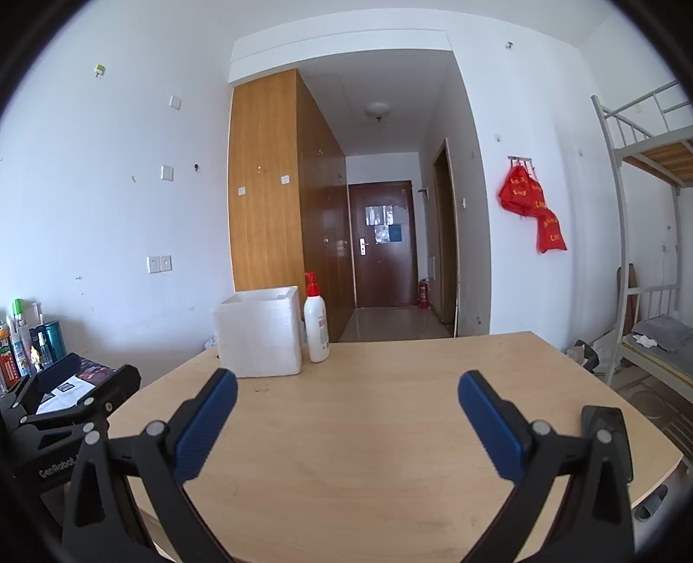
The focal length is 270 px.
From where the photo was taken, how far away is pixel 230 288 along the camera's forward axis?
1842mm

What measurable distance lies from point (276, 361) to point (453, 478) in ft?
1.267

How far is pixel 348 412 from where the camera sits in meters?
0.379

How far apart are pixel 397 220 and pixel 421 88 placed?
2274 millimetres

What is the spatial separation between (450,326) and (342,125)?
278.4cm

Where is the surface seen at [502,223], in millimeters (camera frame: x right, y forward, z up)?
(996, 1452, 459)

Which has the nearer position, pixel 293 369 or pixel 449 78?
pixel 293 369

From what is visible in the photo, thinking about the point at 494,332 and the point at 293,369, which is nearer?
the point at 293,369

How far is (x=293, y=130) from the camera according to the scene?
1643 millimetres

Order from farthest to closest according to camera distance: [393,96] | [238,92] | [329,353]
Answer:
[393,96] → [238,92] → [329,353]

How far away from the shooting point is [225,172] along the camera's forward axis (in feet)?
5.682

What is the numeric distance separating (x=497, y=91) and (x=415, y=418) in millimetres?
2121

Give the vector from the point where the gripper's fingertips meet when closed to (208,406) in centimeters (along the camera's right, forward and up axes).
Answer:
(-5.2, -4.8, -0.4)

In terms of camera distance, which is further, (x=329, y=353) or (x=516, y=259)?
(x=516, y=259)

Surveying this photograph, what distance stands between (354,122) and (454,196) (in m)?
1.562

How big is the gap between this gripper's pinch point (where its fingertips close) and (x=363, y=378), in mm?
381

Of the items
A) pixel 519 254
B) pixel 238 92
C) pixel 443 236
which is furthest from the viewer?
pixel 443 236

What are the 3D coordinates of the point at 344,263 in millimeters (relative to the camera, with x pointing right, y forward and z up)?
(-39, 3451, 406)

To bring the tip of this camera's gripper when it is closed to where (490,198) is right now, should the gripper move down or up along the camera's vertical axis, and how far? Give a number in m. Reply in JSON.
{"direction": "up", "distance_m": 0.650}

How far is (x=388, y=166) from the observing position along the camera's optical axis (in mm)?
3890

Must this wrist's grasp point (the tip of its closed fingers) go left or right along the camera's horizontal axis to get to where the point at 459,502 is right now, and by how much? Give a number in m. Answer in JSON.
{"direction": "right", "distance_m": 0.109}

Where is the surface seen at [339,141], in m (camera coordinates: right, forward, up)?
(-0.110, 3.302, 2.163)

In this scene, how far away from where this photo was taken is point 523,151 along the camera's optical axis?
1323mm

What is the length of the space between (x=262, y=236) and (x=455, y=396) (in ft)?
5.682

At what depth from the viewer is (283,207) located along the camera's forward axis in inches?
69.06

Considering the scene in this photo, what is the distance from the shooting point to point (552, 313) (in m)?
1.491

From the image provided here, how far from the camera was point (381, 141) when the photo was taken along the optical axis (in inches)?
132.05
